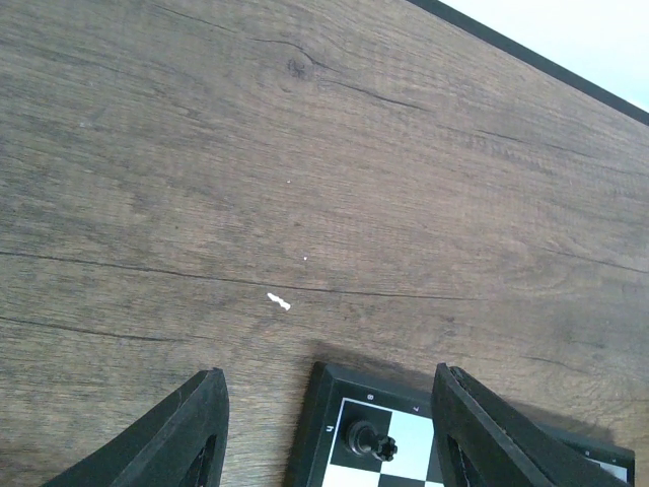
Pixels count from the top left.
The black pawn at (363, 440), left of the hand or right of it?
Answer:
Right, no doubt.
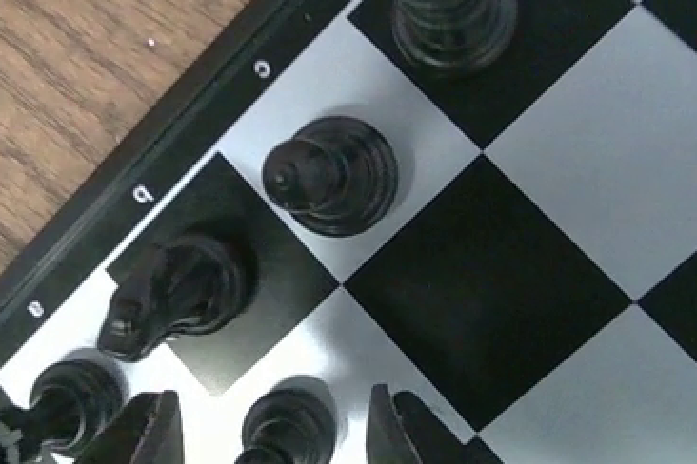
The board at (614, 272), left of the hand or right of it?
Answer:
Right, no doubt.
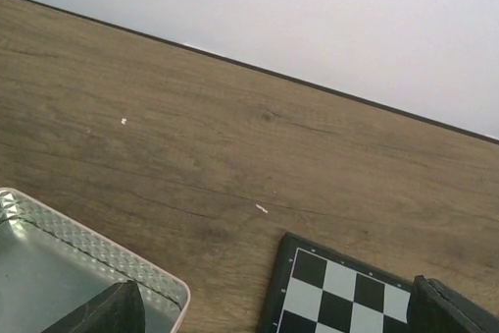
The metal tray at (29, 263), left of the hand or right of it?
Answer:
Left, no doubt.
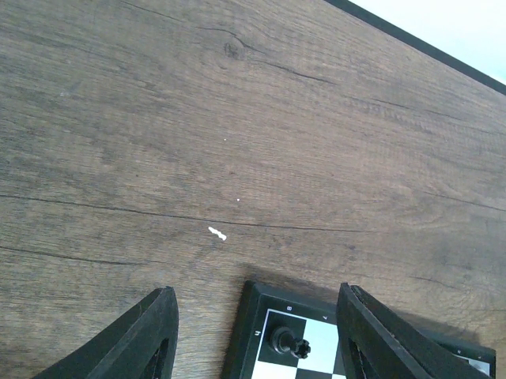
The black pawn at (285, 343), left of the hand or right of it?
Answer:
Right, no doubt.
